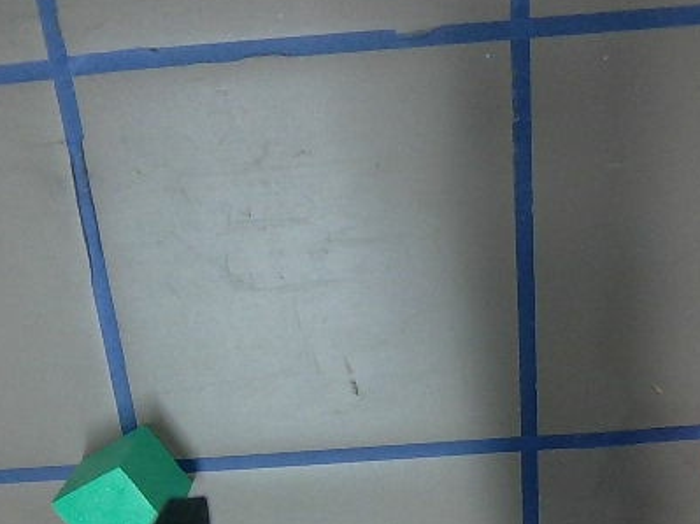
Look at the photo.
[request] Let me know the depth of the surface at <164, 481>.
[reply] 18.5 inches
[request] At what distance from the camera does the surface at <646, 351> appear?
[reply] 18.0 inches
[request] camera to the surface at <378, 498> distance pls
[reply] 19.4 inches
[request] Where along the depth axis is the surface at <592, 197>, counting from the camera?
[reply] 17.2 inches
